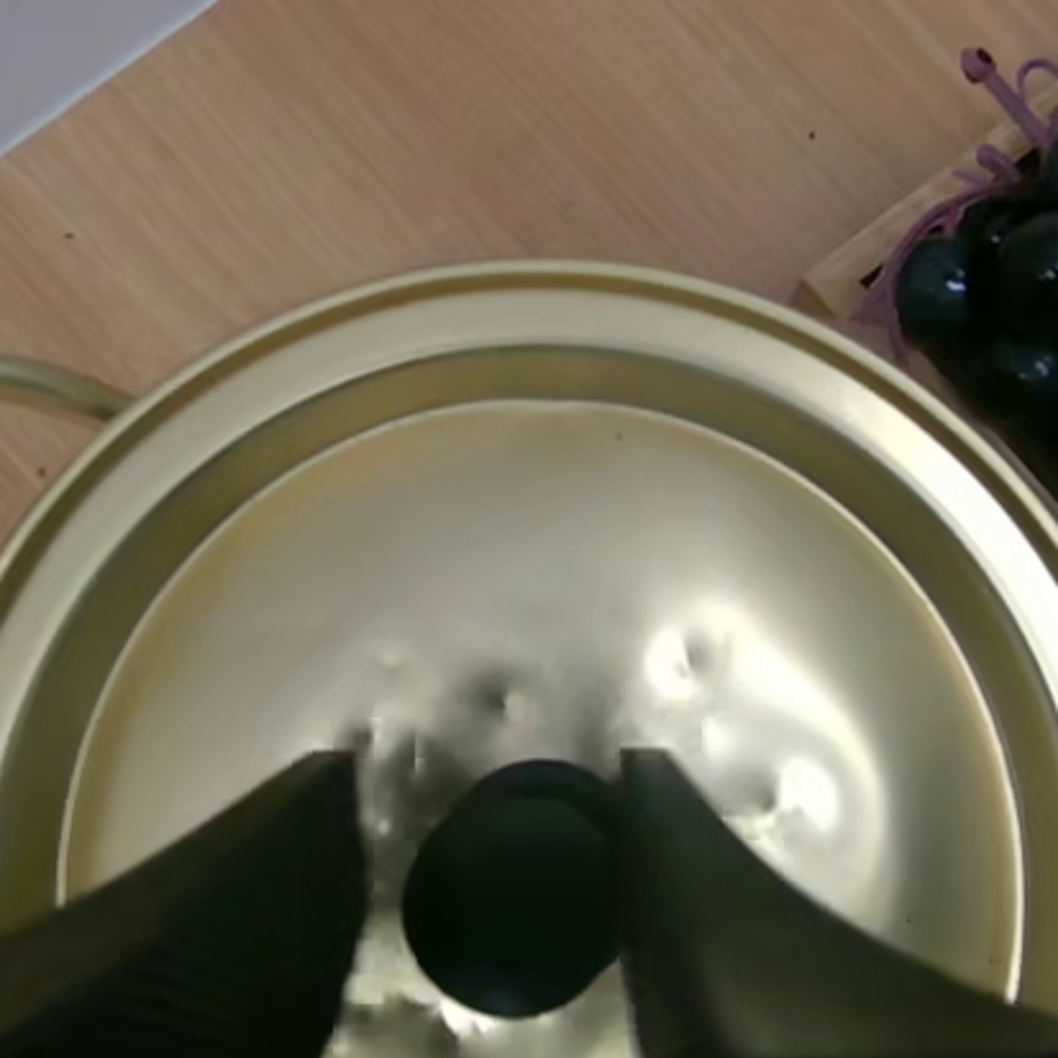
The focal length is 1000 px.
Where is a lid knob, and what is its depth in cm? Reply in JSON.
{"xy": [511, 887], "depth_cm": 10.6}
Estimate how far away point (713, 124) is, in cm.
23.0
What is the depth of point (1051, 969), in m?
0.131
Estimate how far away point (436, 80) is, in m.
0.233
